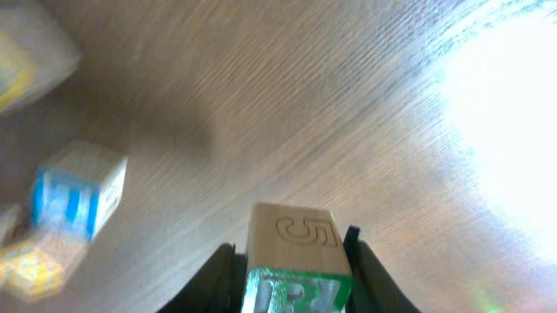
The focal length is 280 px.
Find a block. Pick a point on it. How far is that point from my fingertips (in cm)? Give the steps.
Where the fingertips would meet: at (275, 259), depth ≈ 9.5 cm
Block: at (298, 282), depth ≈ 7.4 cm
Forward = object depth - fingertip depth = 7.4 - 9.5 = -2.1 cm
Right of the fingertips ≈ 0.6 cm
Down from the fingertips ≈ -0.2 cm
Straight-line distance = √(forward² + right² + down²) = √((-2.1)² + 0.6² + (-0.2)²) = 2.2 cm
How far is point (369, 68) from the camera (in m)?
0.14
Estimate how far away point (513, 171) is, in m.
0.17
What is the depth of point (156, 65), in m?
0.14
